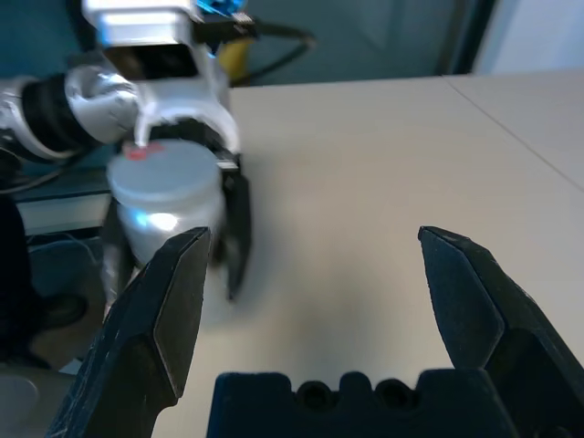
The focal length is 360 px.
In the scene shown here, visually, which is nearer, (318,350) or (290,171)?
(318,350)

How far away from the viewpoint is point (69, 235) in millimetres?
1188

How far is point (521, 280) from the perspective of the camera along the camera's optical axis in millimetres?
360

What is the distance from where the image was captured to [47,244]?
1.23 meters

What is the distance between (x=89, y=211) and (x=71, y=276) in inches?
8.62

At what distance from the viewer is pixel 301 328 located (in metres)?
0.32

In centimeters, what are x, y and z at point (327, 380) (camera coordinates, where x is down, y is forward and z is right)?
(12.7, 28.3, 3.2)

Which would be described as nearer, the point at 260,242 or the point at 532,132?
the point at 260,242

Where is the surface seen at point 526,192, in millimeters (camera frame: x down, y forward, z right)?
(-37, 476, 321)

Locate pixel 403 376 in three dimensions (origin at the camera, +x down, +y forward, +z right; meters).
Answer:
(0.125, 0.285, 0.093)

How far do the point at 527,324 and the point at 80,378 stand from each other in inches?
3.60

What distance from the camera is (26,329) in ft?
3.17

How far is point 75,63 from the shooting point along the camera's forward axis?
276 mm

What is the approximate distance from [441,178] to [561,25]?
52.44 inches

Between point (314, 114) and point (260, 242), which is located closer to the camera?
point (260, 242)

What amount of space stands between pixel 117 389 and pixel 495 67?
1.80 m

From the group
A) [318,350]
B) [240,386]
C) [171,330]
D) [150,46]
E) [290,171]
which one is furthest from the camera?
[290,171]

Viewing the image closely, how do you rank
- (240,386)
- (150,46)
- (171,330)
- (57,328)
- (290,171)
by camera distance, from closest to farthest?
(240,386) < (171,330) < (150,46) < (290,171) < (57,328)

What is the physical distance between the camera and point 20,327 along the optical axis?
93.9cm

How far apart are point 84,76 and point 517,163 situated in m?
0.56

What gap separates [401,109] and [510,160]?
219 millimetres

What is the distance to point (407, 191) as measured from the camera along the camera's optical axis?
47.5 centimetres

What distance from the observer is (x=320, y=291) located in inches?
13.80
